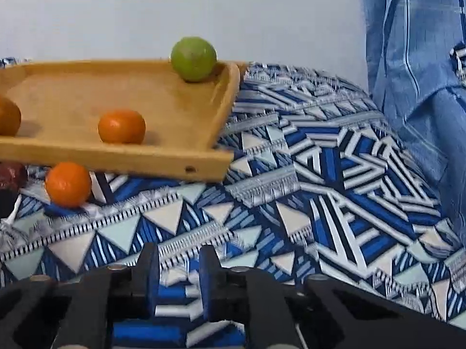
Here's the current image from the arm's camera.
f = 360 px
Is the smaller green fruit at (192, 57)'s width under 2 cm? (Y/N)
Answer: N
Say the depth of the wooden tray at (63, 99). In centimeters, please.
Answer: 43.1 cm
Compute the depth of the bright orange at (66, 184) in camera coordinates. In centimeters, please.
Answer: 25.3 cm
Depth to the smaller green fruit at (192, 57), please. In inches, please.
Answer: 16.8 in
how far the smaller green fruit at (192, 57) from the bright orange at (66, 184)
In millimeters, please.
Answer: 246 mm
